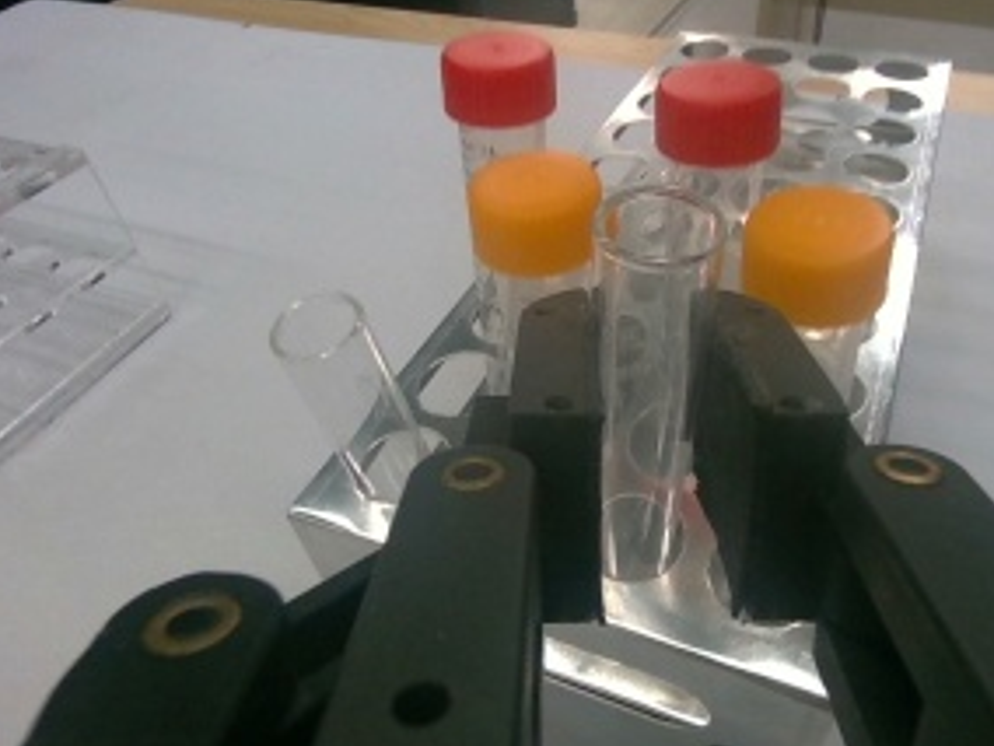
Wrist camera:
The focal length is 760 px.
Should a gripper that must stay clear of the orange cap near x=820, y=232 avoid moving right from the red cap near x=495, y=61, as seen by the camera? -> yes
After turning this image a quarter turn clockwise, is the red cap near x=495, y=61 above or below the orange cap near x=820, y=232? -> above
